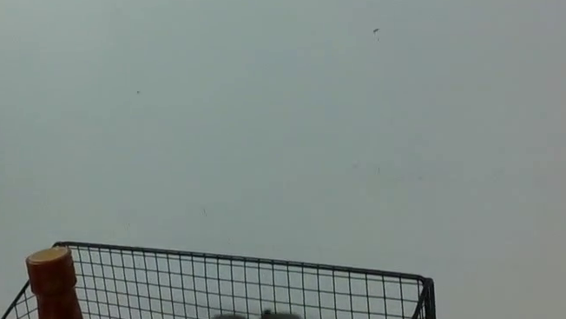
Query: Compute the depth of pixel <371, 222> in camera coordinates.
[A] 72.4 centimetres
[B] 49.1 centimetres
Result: A
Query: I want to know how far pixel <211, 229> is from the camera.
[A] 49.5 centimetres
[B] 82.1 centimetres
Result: B
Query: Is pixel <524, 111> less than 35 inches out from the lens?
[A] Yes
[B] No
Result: A
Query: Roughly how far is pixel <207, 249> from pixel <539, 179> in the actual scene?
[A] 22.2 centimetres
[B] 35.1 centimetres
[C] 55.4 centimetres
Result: B
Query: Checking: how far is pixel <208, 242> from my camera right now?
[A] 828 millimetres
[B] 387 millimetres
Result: A
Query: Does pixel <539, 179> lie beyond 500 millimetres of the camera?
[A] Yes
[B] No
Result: A
